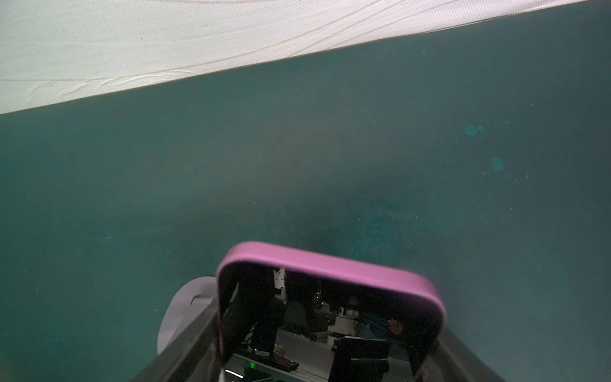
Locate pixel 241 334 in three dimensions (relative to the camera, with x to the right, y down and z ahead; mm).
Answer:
(-30, 56, 85)

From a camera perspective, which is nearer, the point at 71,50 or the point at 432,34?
the point at 71,50

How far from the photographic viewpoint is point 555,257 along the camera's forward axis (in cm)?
20.4

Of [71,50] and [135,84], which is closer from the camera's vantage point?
[71,50]

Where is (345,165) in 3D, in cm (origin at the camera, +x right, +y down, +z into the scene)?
(3.1, -1.9, 23.2)

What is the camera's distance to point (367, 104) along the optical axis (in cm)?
25.2

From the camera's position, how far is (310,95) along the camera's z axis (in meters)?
0.26

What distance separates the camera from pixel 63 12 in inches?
7.55

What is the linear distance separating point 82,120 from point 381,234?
36.7cm

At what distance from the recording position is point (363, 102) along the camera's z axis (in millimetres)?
252

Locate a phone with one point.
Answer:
(330, 298)

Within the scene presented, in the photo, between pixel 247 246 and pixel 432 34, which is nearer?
pixel 247 246

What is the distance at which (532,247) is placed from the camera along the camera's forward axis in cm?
20.6

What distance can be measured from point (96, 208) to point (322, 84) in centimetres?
28.0

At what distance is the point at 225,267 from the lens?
0.207ft

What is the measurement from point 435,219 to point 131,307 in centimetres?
30.3

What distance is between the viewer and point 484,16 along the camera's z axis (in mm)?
285

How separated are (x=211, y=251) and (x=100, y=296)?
0.11 m
